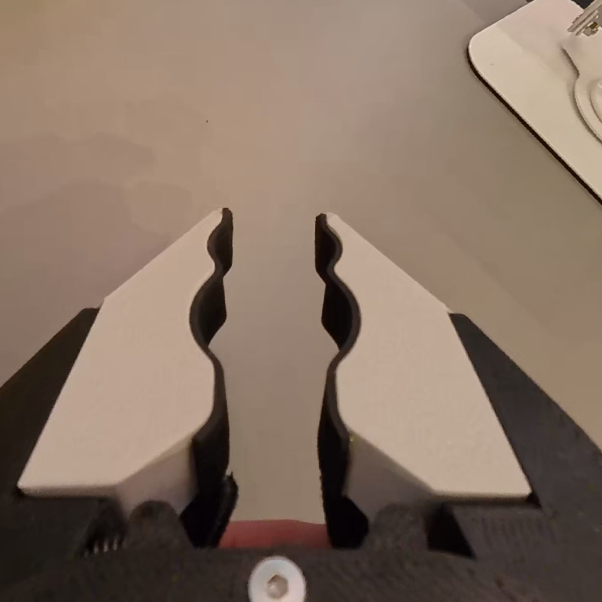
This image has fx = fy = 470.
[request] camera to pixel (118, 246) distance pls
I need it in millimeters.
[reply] approx. 201 millimeters
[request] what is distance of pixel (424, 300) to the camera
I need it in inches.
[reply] approx. 4.0 inches
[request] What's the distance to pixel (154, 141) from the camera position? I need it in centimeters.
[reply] approx. 22.3 centimeters
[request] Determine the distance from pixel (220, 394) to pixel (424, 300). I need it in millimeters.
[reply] approx. 47 millimeters
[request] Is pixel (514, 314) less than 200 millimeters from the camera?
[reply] no
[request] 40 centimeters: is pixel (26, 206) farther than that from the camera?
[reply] no
